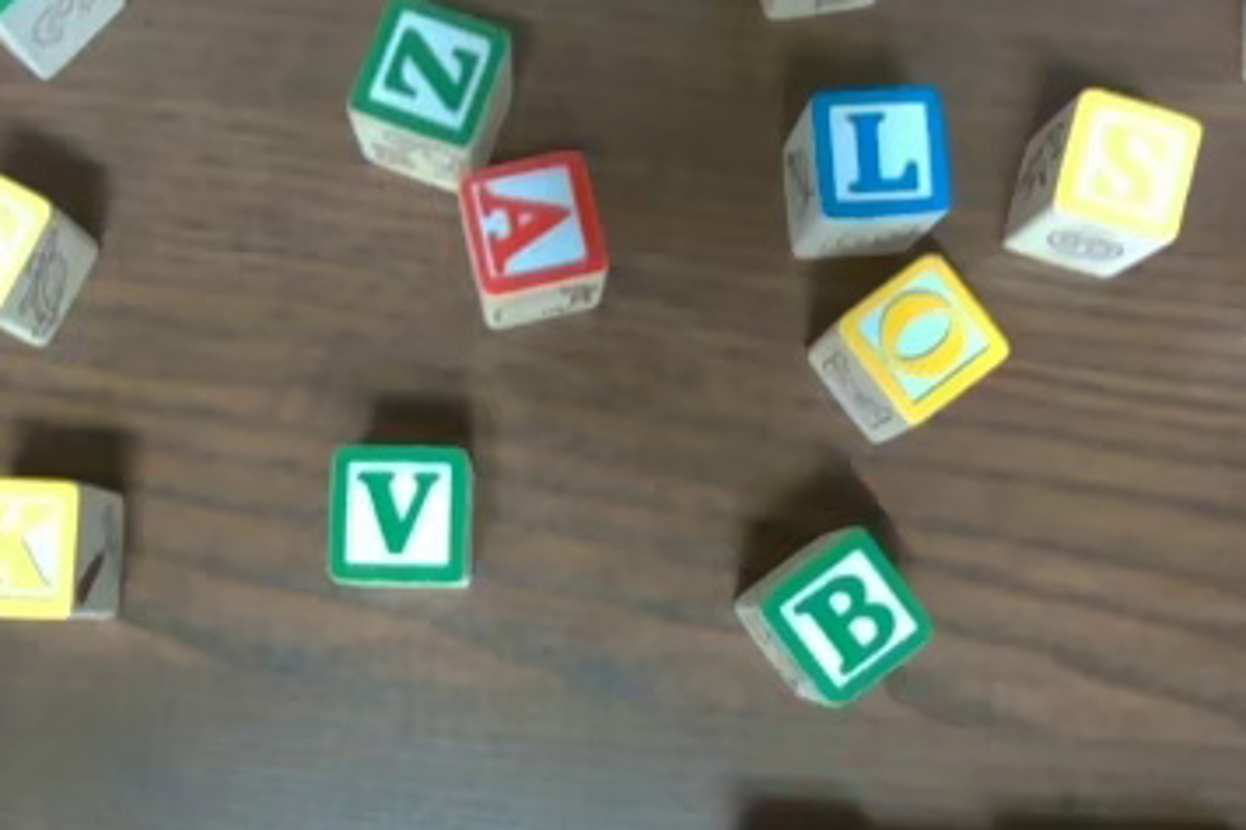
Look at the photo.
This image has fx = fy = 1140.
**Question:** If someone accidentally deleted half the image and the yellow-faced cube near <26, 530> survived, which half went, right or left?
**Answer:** Right

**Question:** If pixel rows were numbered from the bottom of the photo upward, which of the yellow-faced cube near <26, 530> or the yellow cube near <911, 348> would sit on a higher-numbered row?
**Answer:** The yellow cube

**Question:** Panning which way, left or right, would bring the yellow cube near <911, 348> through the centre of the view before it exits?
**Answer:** Right

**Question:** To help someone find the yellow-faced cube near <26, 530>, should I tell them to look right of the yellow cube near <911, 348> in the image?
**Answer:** No

